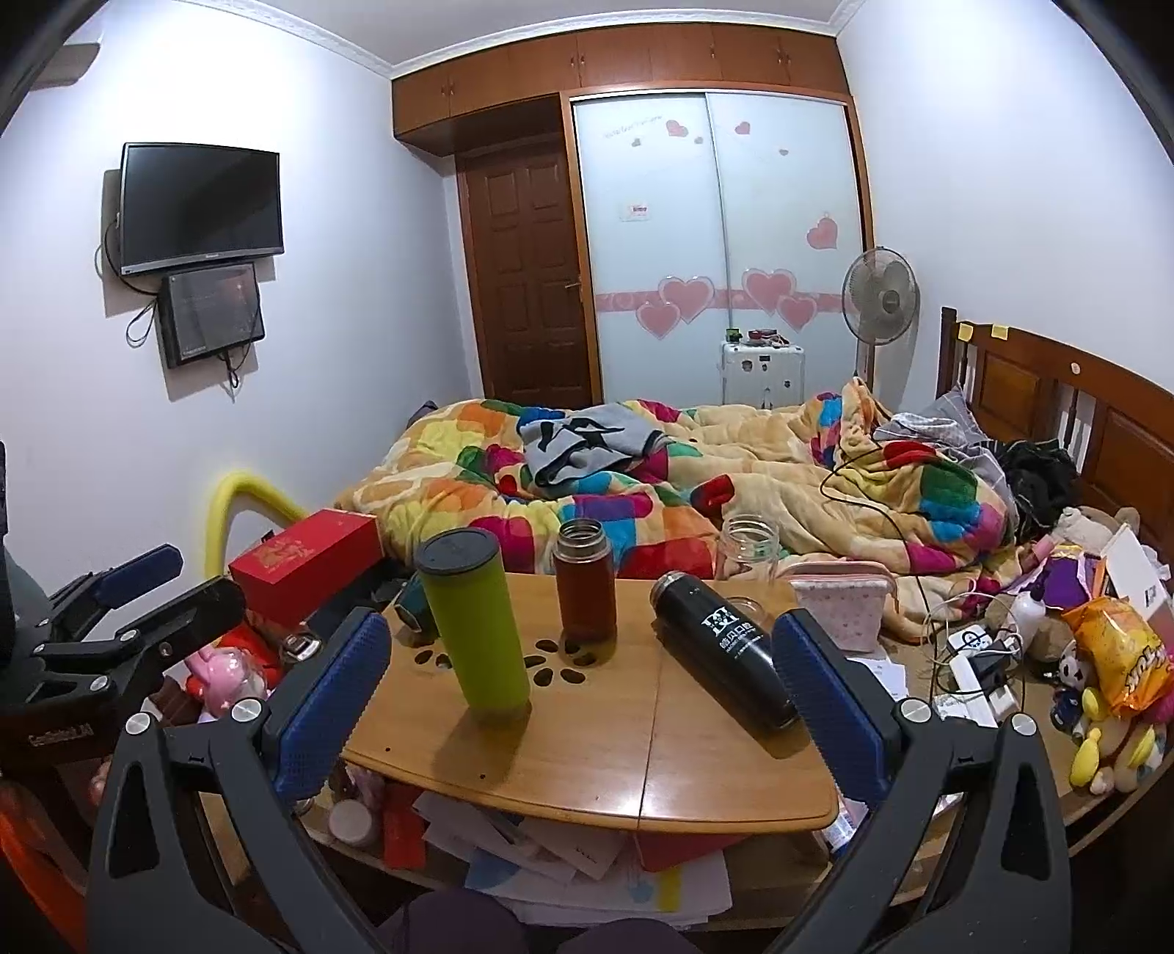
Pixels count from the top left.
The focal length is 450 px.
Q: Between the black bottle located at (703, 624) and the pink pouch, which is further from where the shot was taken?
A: The pink pouch
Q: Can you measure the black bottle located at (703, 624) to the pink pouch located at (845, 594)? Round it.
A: Roughly 0.33m
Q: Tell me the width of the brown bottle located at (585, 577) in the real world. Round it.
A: Roughly 0.06m
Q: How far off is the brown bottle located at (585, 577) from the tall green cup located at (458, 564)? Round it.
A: Roughly 0.16m
